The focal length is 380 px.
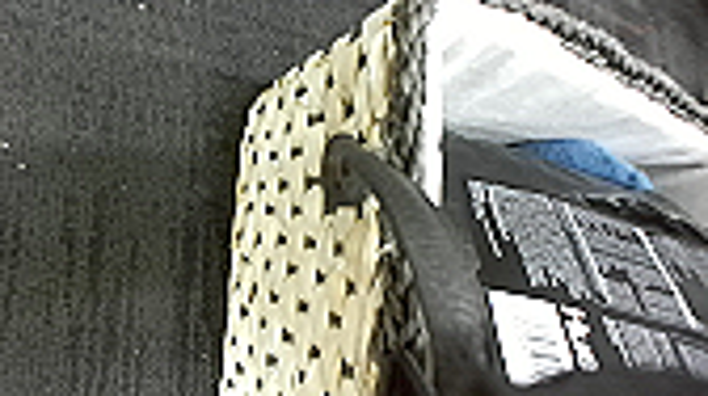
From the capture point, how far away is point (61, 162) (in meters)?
0.22

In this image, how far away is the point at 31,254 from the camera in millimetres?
211

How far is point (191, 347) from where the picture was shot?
0.25 metres

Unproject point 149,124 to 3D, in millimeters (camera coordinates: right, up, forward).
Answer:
(-132, 56, 250)

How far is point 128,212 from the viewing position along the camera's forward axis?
237 millimetres

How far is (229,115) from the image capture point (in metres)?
0.28

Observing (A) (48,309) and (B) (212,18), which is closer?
(A) (48,309)

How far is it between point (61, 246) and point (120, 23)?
149 millimetres

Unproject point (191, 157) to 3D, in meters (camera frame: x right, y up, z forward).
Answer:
(-0.108, 0.035, 0.260)

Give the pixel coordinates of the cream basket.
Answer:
[305, 263]

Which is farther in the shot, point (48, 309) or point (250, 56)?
point (250, 56)

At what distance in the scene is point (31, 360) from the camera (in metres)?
0.21

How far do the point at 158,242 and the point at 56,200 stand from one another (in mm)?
60

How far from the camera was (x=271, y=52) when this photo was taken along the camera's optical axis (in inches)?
11.76

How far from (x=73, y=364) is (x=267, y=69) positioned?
234 millimetres

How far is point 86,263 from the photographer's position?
0.22m

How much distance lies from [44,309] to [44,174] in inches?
3.04
